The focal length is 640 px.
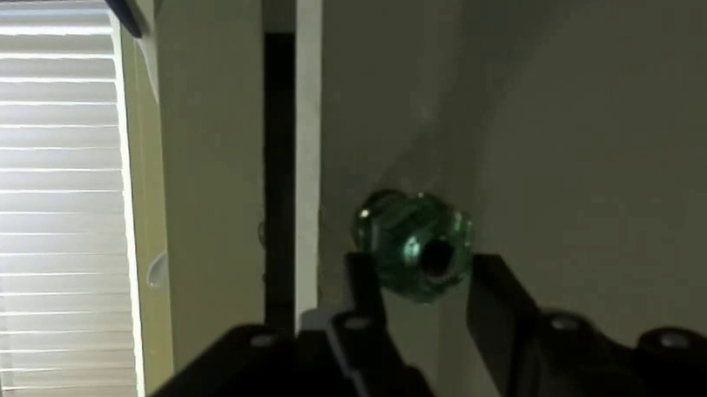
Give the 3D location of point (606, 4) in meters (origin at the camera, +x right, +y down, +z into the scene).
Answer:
(0.065, -0.050, 0.175)

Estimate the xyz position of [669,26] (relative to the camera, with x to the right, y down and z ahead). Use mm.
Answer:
(83, -45, 179)

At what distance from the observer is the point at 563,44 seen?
0.574 ft

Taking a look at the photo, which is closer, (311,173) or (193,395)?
(193,395)

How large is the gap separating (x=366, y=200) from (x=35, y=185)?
491 millimetres

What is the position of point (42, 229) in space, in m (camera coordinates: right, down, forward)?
(-0.292, 0.029, 0.579)

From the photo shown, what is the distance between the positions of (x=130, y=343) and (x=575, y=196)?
1.761ft

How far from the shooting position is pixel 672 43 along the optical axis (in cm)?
18.0

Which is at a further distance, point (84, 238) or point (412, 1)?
point (84, 238)

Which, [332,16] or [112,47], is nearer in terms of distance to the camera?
[332,16]

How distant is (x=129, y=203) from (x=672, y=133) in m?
0.492

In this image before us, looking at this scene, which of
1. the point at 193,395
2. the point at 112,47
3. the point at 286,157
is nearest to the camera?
the point at 193,395

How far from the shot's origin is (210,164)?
0.875 ft

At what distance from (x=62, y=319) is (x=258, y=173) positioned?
433 millimetres

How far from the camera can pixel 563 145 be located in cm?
18.2

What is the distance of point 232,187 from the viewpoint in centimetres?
27.1

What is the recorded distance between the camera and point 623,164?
18.7cm

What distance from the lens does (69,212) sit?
0.577 metres

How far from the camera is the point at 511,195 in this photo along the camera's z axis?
0.183 metres

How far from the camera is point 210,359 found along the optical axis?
0.361 ft

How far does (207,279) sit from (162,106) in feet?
0.255

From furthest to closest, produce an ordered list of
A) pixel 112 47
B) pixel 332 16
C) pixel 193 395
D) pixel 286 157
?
pixel 112 47 → pixel 286 157 → pixel 332 16 → pixel 193 395

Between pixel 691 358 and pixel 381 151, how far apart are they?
0.086 meters
